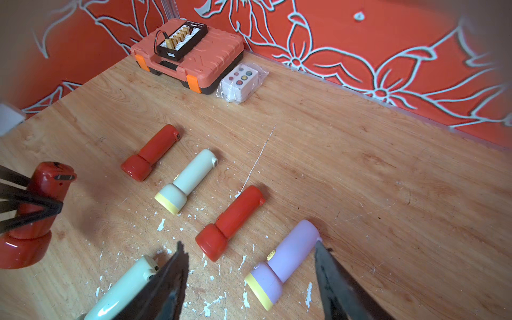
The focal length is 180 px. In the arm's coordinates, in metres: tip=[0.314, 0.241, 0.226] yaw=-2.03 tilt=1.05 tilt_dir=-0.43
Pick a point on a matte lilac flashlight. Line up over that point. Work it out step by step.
Matte lilac flashlight: pixel (265, 279)
Spot straight below the gripper: (257, 274)
Error right in the picture ≈ 0.011 m
Error up in the picture ≈ -0.005 m
Picture right, in the arm's axes = (cos(yaw), sin(yaw)) = (cos(-2.03), sin(-2.03)) = (-0.443, -0.896)
Picture up, in the arm's axes = (-sin(yaw), cos(yaw)) = (0.896, -0.443)
Move = error right × picture right + error up × picture up = 0.011 × (-0.443, -0.896) + (-0.005) × (0.896, -0.443) = (-0.009, -0.008) m
Goal = tip + move = (0.314, 0.241) + (-0.009, -0.008) = (0.305, 0.233) m
Length of the move = √((-0.009)² + (-0.008)²) = 0.012 m
Already lined up (within 0.02 m)? 0.012 < 0.02, so yes
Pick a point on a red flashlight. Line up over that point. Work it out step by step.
Red flashlight: pixel (212, 238)
Spot straight below the gripper: (257, 274)
Error right in the picture ≈ -0.064 m
Error up in the picture ≈ 0.042 m
Picture right, in the arm's axes = (cos(yaw), sin(yaw)) = (cos(-2.03), sin(-2.03)) = (-0.443, -0.896)
Picture up, in the arm's axes = (-sin(yaw), cos(yaw)) = (0.896, -0.443)
Move = error right × picture right + error up × picture up = -0.064 × (-0.443, -0.896) + 0.042 × (0.896, -0.443) = (0.066, 0.039) m
Goal = tip + move = (0.314, 0.241) + (0.066, 0.039) = (0.380, 0.280) m
Length of the move = √(0.066² + 0.039²) = 0.077 m
Already lined up (within 0.02 m)? 0.077 ≥ 0.02, so no
